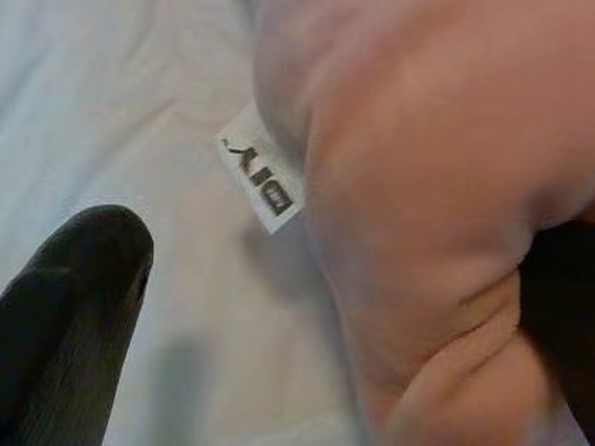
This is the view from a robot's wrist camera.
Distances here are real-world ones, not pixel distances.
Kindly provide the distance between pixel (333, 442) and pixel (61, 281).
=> Roughly 0.120 metres in a straight line.
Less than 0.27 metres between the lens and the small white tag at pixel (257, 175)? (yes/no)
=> Yes.
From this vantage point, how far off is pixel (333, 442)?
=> 0.173 metres, roughly.
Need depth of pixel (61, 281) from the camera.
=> Close to 0.074 metres.
